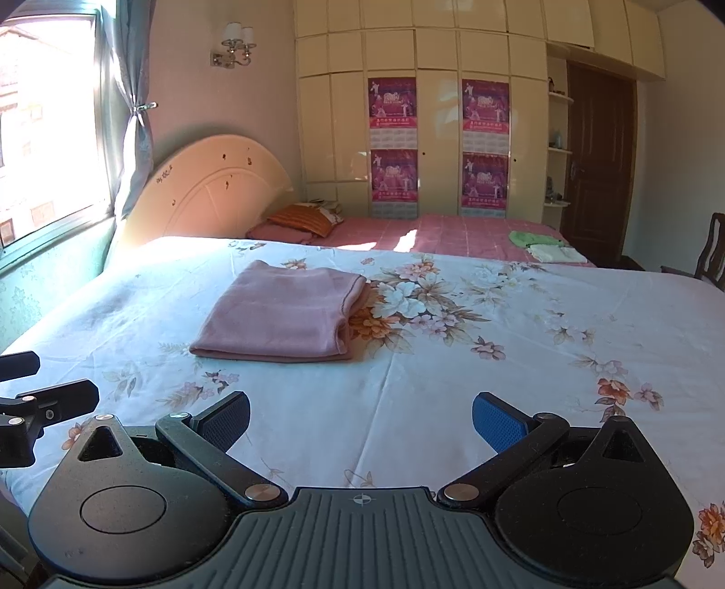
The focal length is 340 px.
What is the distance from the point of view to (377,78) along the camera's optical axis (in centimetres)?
215.2

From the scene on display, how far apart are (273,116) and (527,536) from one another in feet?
8.317

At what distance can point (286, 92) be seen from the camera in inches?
83.75

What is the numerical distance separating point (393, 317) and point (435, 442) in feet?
0.853

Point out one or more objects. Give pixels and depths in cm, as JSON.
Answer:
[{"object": "pink bed", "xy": [453, 231], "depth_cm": 176.9}]

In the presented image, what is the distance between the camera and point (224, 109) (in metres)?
1.526

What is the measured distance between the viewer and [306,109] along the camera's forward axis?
234.7cm

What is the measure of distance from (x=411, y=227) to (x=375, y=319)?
5.191 feet

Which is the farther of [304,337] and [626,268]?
[626,268]

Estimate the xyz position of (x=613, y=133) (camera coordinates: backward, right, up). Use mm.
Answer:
(-2223, 2396, 1724)

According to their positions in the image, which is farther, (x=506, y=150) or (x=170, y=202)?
(x=506, y=150)

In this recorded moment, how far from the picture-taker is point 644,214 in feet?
7.655

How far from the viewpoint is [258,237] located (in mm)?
1799

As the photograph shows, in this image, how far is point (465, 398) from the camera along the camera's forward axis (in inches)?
14.92

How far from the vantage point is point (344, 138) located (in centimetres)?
244.2

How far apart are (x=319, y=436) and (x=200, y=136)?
1670 mm

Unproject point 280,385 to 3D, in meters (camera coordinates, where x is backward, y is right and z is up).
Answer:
(-0.417, -0.106, -0.092)

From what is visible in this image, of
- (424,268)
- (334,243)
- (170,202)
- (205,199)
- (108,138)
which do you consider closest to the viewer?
(424,268)
